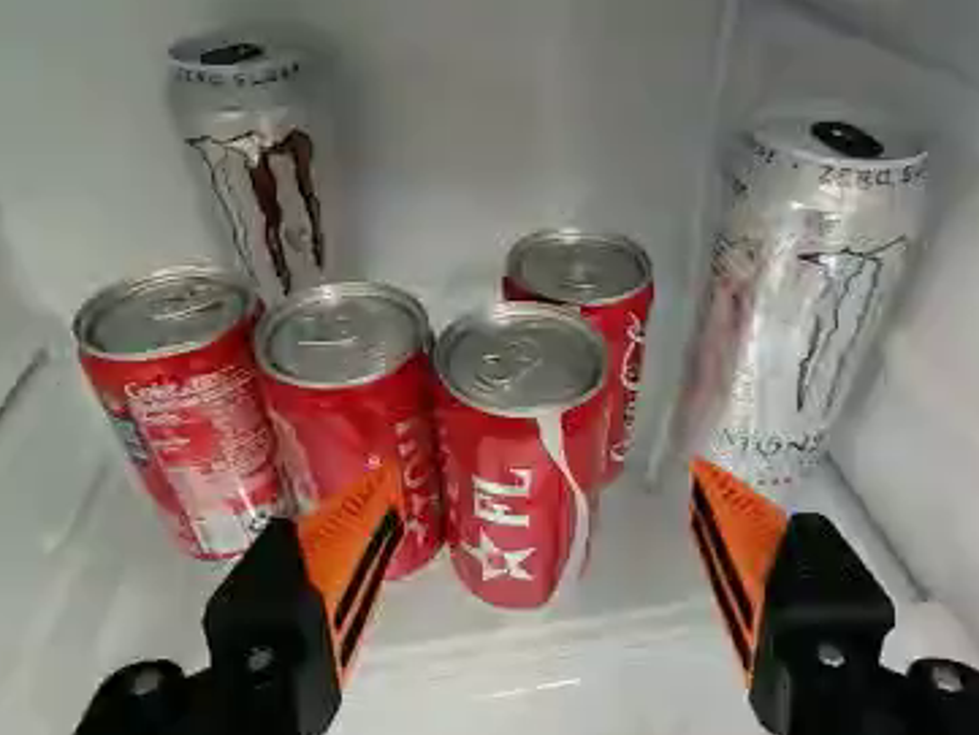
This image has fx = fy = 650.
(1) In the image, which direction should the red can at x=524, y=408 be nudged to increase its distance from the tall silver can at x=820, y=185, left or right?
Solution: Left.
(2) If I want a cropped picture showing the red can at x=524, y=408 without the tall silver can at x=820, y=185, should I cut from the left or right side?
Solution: Right.
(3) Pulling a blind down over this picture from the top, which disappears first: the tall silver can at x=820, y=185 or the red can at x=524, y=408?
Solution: The tall silver can.
